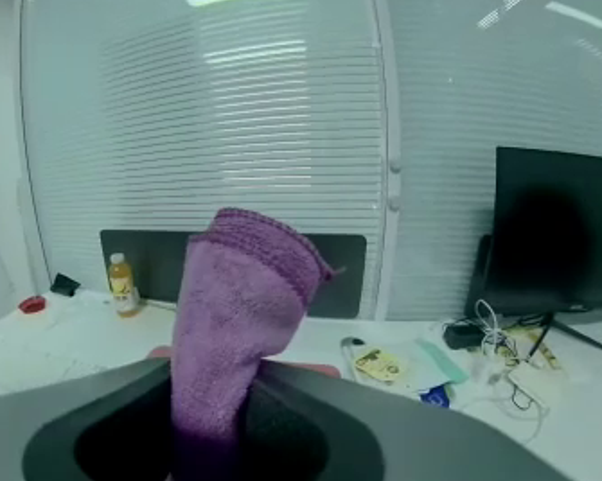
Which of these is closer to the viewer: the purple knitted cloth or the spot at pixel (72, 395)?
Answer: the spot at pixel (72, 395)
